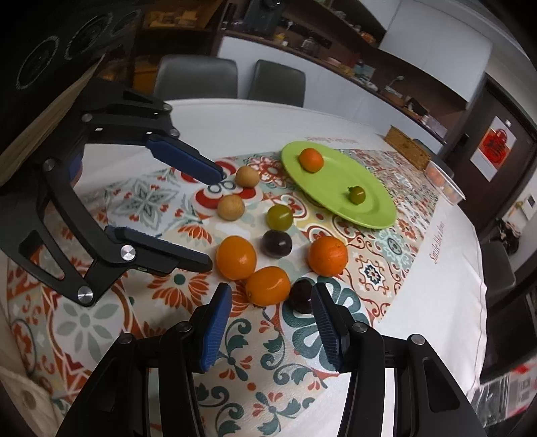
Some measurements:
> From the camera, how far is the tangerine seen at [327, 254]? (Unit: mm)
182
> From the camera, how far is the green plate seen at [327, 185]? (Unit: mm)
313
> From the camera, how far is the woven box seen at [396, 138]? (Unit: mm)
829
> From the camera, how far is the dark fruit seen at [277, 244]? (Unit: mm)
184
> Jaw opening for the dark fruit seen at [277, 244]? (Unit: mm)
28
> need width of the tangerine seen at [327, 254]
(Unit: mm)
38
